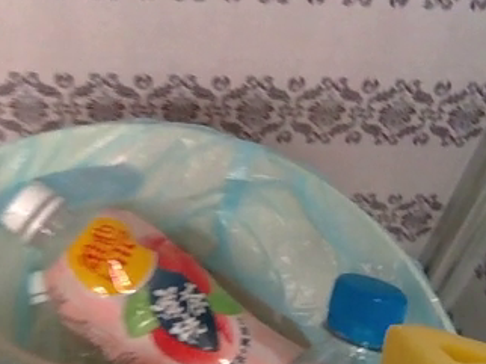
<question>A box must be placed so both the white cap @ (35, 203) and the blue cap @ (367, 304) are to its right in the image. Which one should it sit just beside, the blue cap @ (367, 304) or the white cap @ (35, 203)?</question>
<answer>the white cap</answer>
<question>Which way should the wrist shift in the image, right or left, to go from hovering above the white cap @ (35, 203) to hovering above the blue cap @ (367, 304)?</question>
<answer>right</answer>
